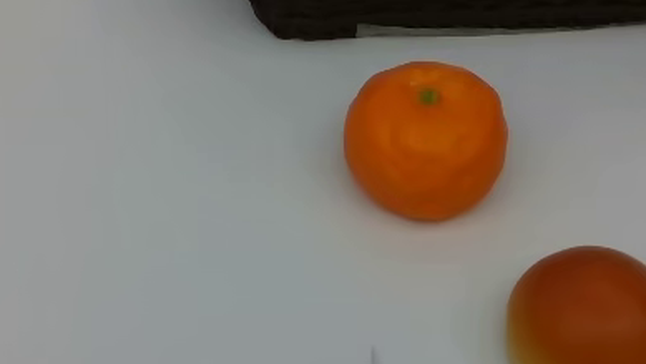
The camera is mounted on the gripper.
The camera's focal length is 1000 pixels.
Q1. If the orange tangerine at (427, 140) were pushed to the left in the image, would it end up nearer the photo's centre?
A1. Yes.

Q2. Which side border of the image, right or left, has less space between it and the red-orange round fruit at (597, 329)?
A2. Right.

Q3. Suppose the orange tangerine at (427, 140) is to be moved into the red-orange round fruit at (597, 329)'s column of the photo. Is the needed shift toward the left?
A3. No.

